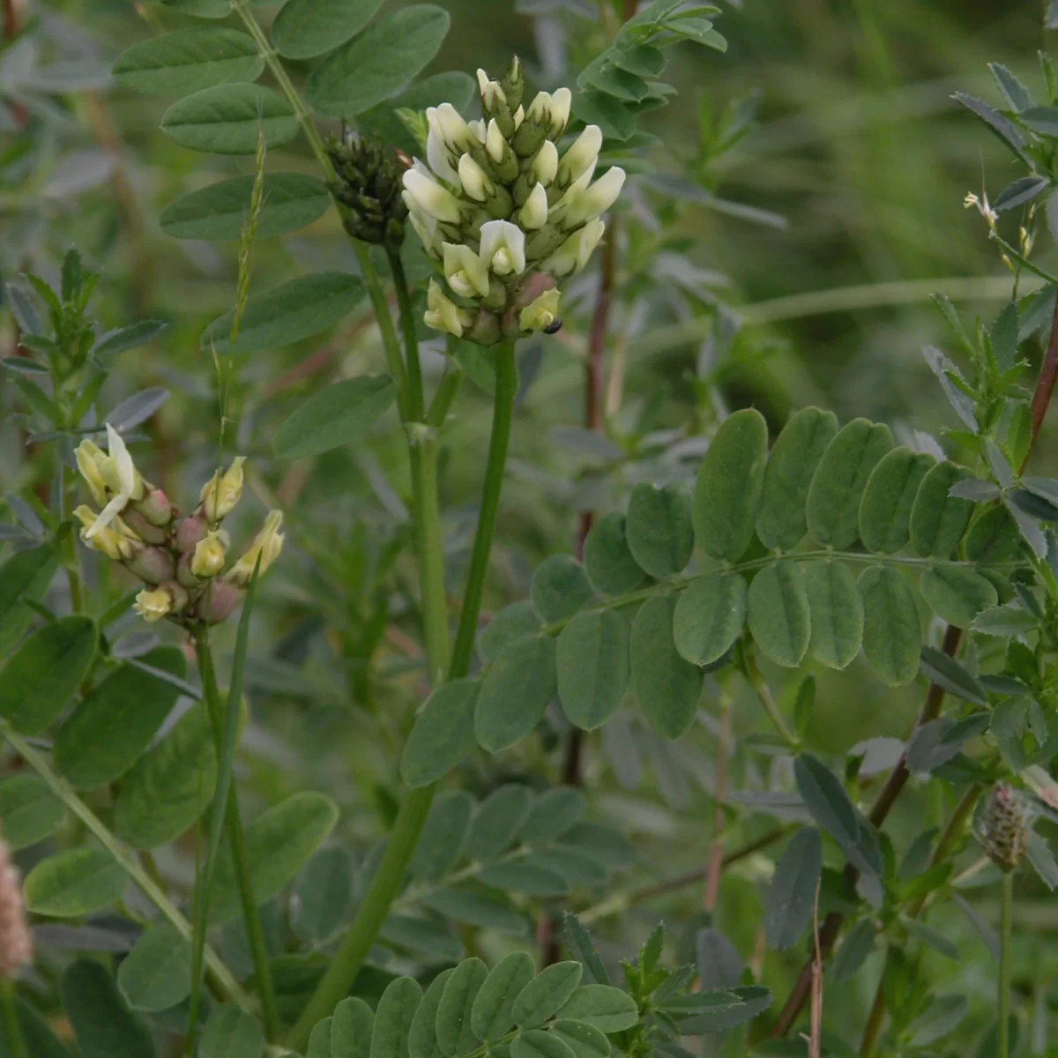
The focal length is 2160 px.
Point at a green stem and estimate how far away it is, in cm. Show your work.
Location: (418, 797)
Edges: (301, 1046), (513, 347)
Span in the image = sqrt((513 - 301)**2 + (1046 - 347)**2) = 730 px
True span ~ 11.9 cm
Depth = focal length * true span / span in the image = 2160 * 11.9 / 730 = 35.2 cm
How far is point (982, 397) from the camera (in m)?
0.33
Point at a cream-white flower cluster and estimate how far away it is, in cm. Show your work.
Location: (507, 208)
Edges: (483, 344), (517, 60)
Span in the image = sqrt((517 - 483)**2 + (344 - 60)**2) = 286 px
True span ~ 4.2 cm
Depth = focal length * true span / span in the image = 2160 * 4.2 / 286 = 31.7 cm
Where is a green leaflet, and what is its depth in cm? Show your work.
Location: (234, 206)
Edges: (159, 221), (328, 194)
Span in the image = sqrt((328 - 159)**2 + (221 - 194)**2) = 171 px
True span ~ 2.9 cm
Depth = focal length * true span / span in the image = 2160 * 2.9 / 171 = 36.6 cm
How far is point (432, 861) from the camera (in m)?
0.40
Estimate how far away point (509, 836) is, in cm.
40.5
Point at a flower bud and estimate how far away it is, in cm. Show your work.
Location: (258, 548)
Edges: (234, 583), (281, 511)
Span in the image = sqrt((281 - 234)**2 + (583 - 511)**2) = 86 px
True span ~ 1.3 cm
Depth = focal length * true span / span in the image = 2160 * 1.3 / 86 = 32.7 cm
